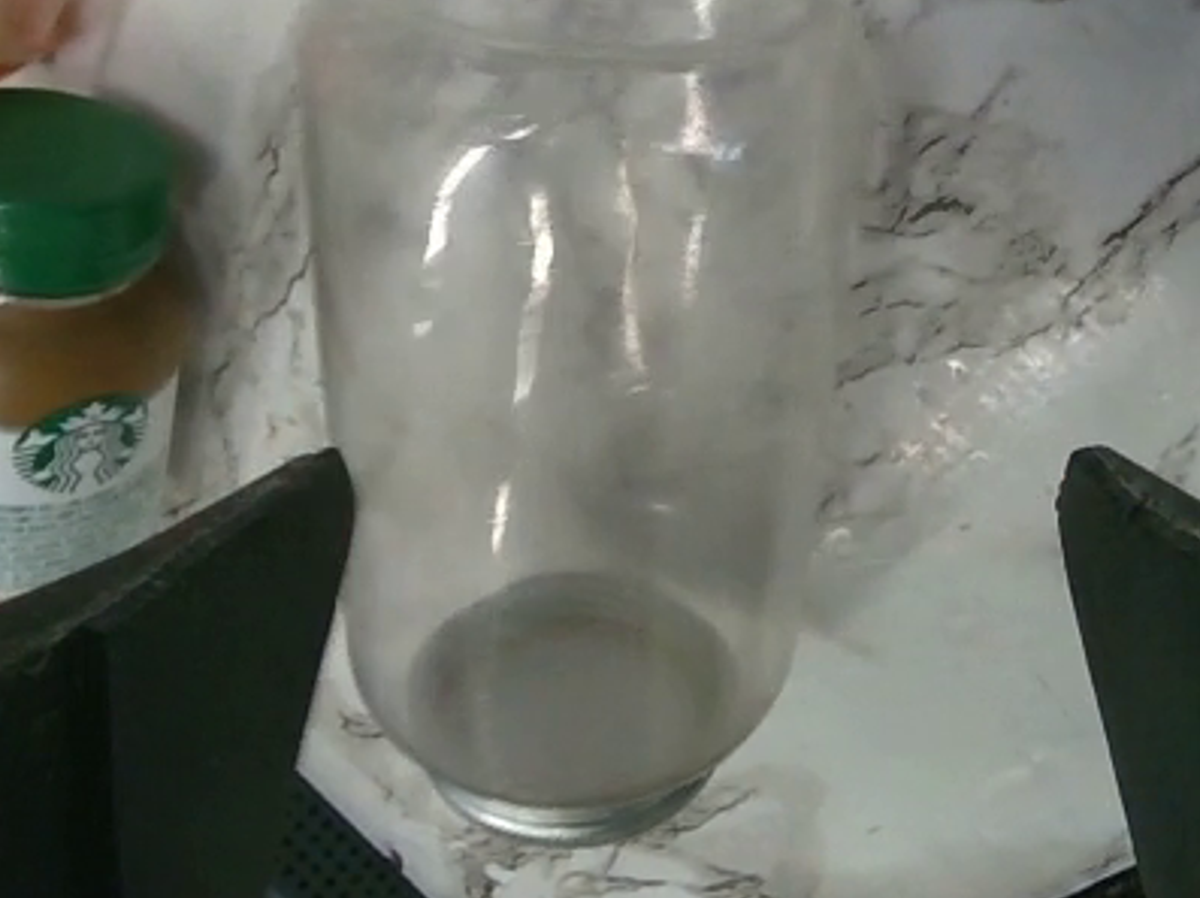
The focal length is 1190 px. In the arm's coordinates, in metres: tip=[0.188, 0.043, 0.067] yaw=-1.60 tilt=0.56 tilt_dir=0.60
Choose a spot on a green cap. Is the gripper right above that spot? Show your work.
Green cap: at (37, 188)
Spot straight below the gripper: (839, 313)
Offset right in the picture ≈ -0.125 m
Offset up in the picture ≈ 0.022 m
Picture right, in the arm's axes = (cos(yaw), sin(yaw)) = (cos(-1.60), sin(-1.60)) = (-0.029, -1.000)
Picture up, in the arm's axes = (-sin(yaw), cos(yaw)) = (1.000, -0.029)
Move = offset right × picture right + offset up × picture up = -0.125 × (-0.029, -1.000) + 0.022 × (1.000, -0.029) = (0.026, 0.124) m
Target = tip + move = (0.188, 0.043) + (0.026, 0.124) = (0.214, 0.167) m
Length of the move = √(0.026² + 0.124²) = 0.127 m
Lined up (within 0.02 m)? 0.127 ≥ 0.02, so no
